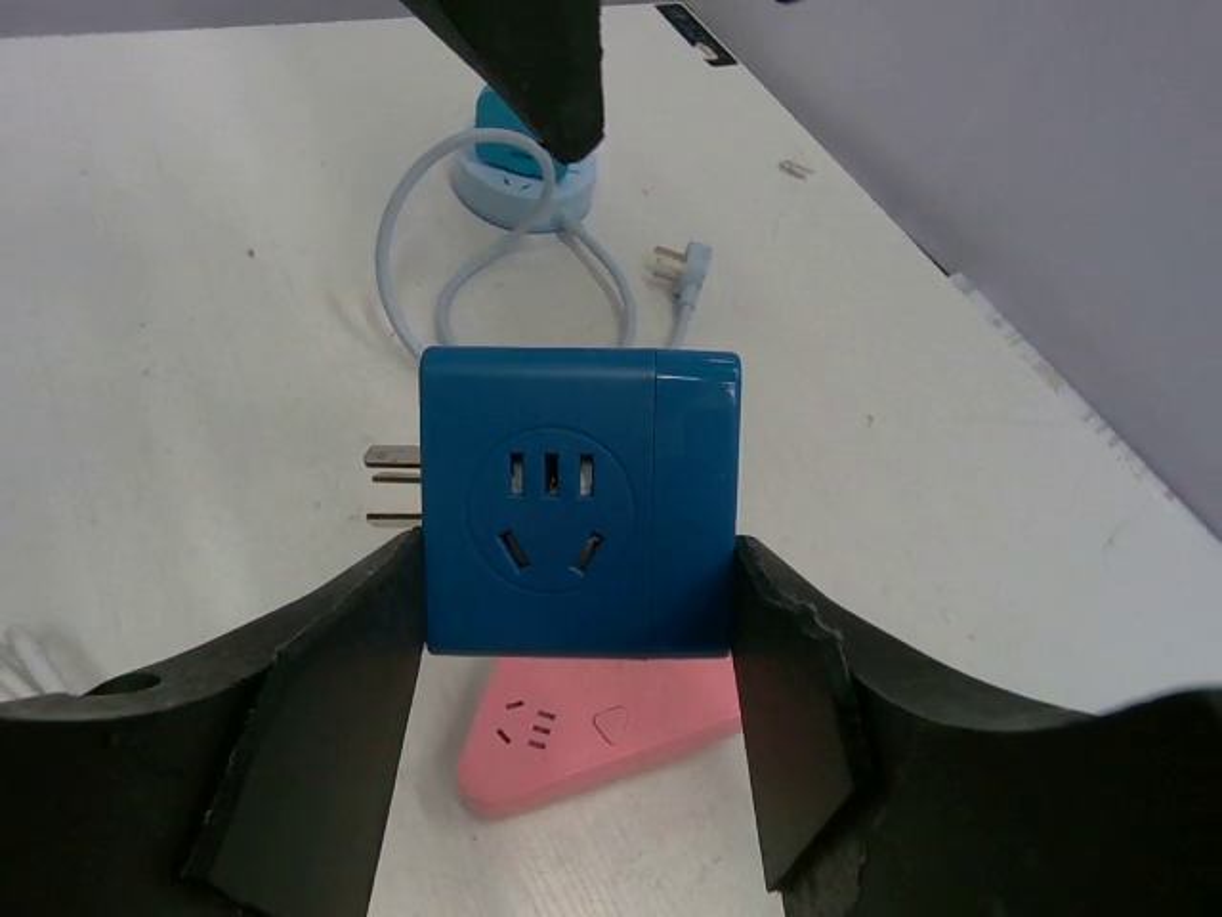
(1) If the image were displayed upside down on a monitor, which of the blue plug adapter near (579, 497) or the pink power strip near (562, 726) would a viewer see further up the screen?
(a) the pink power strip (b) the blue plug adapter
Solution: a
(2) Under the convention that brightness falls off with distance from the lens in a depth image, which object shows up more dimly, the pink power strip near (562, 726) or the blue plug adapter near (579, 497)?
(a) the pink power strip (b) the blue plug adapter
Solution: a
(3) Is `depth(the pink power strip near (562, 726)) - depth(the blue plug adapter near (579, 497))` negative or positive?
(a) negative (b) positive
Solution: b
(4) Reading the photo row by row from the top, which of the blue plug adapter near (579, 497) or the pink power strip near (562, 726) would you reach first?
(a) the blue plug adapter (b) the pink power strip
Solution: a
